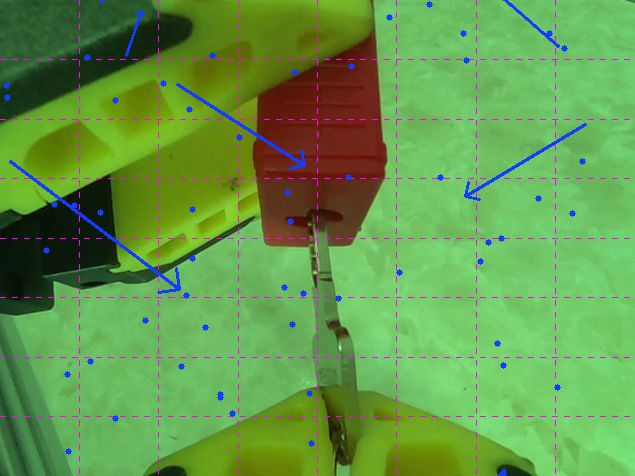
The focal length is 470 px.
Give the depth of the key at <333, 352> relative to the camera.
Approx. 78 mm

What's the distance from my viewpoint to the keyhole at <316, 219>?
Approx. 86 mm

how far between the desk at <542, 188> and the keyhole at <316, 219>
Approx. 365 mm

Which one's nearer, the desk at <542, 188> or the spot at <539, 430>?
The spot at <539, 430>

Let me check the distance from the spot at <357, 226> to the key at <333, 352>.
Approx. 26 mm

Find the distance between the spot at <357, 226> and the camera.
Approx. 92 mm

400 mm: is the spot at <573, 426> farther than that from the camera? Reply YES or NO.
NO

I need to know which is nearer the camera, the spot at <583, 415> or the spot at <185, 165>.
The spot at <185, 165>

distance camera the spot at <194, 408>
Approx. 362 mm

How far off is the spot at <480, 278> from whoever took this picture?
Approx. 362 mm

